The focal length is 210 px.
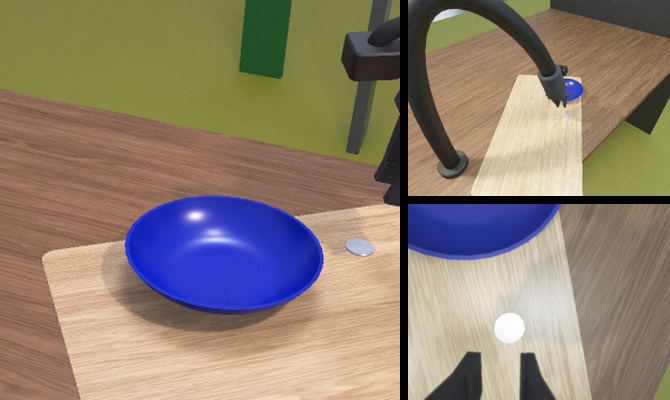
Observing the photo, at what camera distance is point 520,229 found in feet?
0.490

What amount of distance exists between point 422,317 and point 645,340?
0.202 metres

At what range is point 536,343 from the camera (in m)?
0.179

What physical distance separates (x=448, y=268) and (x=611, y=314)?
0.484 ft

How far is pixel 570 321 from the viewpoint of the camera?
186mm

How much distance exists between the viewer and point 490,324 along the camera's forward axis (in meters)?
0.167

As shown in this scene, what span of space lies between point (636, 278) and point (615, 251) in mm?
34

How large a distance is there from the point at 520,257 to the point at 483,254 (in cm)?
4.3

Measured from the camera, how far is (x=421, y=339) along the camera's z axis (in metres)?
0.153

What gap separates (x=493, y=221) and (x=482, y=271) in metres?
0.039

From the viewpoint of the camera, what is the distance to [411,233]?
5.12 inches

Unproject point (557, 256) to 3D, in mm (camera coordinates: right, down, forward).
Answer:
(16, -39, 180)

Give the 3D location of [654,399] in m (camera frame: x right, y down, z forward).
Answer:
(0.690, 0.581, 1.282)

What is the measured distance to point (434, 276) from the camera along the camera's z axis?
0.153 meters

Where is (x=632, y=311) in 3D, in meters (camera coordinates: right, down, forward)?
(0.089, 0.009, 0.204)

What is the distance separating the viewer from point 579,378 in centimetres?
19.2

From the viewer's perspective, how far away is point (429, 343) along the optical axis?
0.155 metres

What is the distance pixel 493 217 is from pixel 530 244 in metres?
0.036
